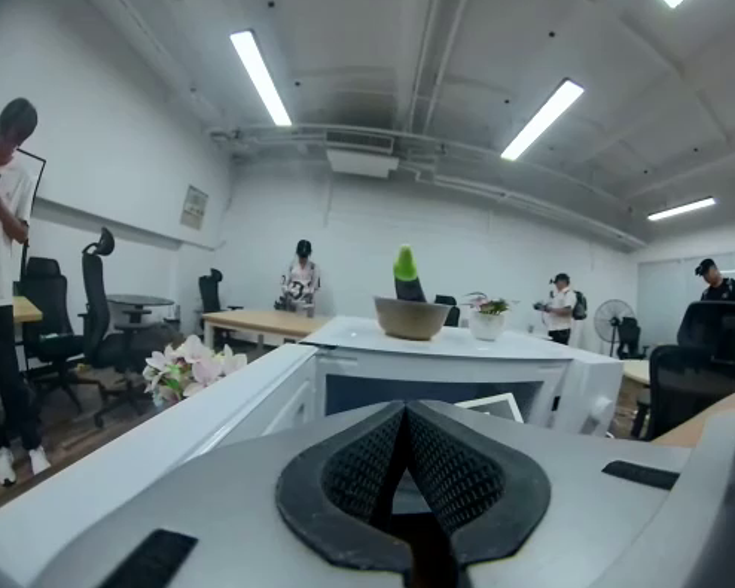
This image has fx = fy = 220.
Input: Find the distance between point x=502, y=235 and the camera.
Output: roughly 3.32 m
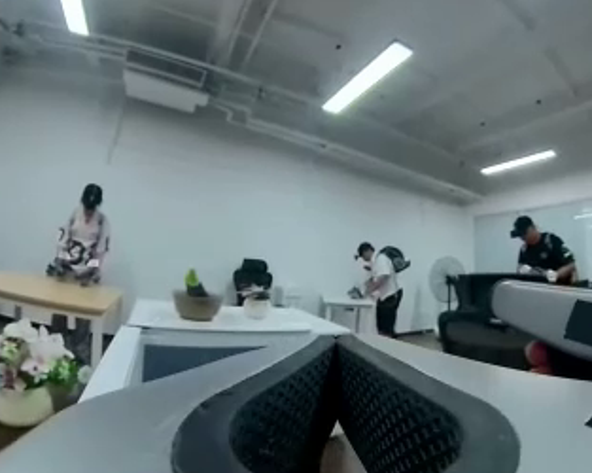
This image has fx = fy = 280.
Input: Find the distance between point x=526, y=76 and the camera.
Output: roughly 2.79 m
